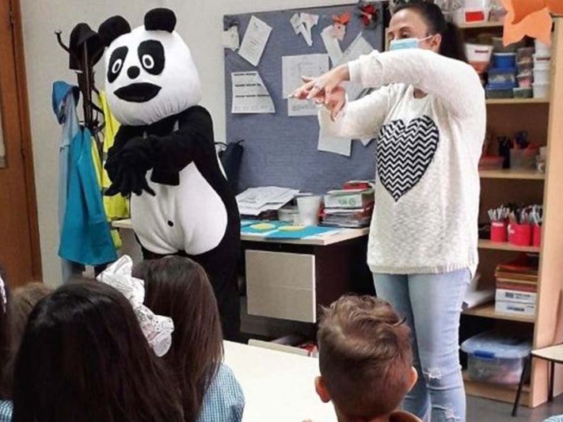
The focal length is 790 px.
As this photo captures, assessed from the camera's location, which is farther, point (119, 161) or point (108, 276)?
point (119, 161)

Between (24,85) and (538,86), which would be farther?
(24,85)

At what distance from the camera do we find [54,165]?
4735 millimetres

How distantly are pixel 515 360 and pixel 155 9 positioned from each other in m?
1.95

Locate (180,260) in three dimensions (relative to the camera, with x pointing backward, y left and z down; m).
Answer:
(-1.67, 0.21, 0.10)

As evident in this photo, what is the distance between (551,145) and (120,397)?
2.28 m

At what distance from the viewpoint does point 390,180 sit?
2108 millimetres

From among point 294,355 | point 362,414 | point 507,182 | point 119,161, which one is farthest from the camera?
point 507,182

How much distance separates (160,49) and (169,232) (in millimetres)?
680

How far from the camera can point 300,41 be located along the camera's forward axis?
3.74m

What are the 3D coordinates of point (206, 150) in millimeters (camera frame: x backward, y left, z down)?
(-2931, 278, -222)

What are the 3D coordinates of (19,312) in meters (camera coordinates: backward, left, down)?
(-1.63, 0.54, 0.21)

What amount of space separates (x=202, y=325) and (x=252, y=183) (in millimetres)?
2455

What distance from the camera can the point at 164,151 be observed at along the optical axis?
277 centimetres

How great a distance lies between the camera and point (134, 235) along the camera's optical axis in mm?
4002

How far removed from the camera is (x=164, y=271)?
160 cm

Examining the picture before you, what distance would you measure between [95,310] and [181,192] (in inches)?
68.1

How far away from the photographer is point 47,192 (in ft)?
15.8

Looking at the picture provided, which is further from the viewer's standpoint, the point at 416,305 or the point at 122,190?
the point at 122,190

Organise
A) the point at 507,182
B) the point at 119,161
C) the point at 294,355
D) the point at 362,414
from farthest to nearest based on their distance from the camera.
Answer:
the point at 507,182 > the point at 119,161 > the point at 294,355 > the point at 362,414

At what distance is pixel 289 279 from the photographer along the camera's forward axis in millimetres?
3256

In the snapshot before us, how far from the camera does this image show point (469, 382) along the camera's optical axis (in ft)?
10.9

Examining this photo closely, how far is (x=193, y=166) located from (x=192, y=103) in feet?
0.82
